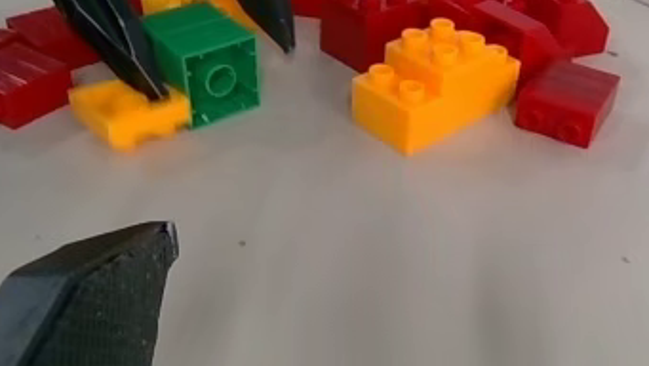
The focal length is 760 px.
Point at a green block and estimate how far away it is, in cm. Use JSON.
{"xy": [204, 50], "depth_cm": 26.4}
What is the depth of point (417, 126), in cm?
27.3
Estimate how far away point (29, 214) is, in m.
0.237
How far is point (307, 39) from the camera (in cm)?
34.0
